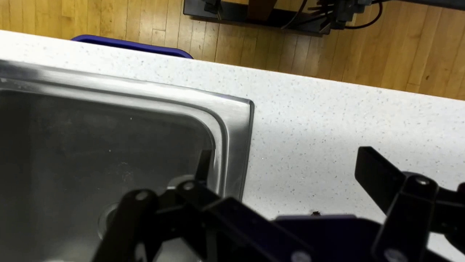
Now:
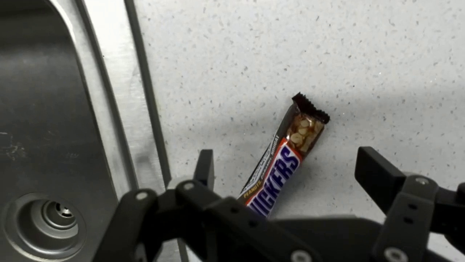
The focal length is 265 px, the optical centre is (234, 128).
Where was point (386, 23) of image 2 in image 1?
hidden
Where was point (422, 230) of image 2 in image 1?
on the gripper
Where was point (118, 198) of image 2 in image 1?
hidden
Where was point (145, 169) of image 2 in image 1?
hidden
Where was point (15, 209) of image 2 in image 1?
[109, 210]
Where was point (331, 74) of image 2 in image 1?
[336, 204]
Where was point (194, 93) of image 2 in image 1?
[264, 194]
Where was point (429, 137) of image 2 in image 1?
hidden
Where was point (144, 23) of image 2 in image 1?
[251, 157]
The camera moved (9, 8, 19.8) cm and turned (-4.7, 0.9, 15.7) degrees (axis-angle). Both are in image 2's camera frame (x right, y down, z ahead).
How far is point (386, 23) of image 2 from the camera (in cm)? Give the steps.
In image 1: hidden, so can't triangulate
Depth ≈ 20.1 cm
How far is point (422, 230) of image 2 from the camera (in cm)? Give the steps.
In image 1: it moves with the camera, so can't triangulate
Depth ≈ 7.8 cm
